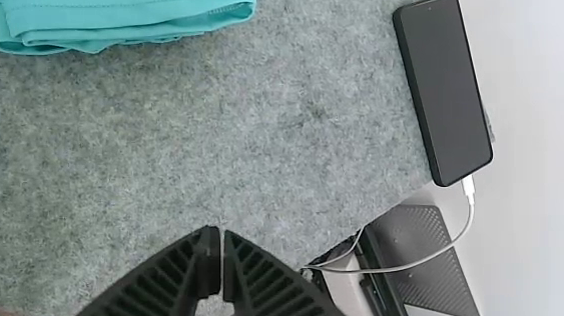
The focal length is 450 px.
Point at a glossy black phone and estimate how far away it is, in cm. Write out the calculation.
Position in the image: (443, 88)
Edges: (423, 1), (466, 174)
Apparent size = √((466 - 423)² + (174 - 1)²) = 178 px
True size ≈ 16.5 cm
Depth = focal length · true size / apparent size = 450 · 16.5 / 178 = 41.7 cm
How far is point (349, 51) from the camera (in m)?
0.36
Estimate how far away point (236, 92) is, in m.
0.31
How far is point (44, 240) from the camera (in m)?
0.25
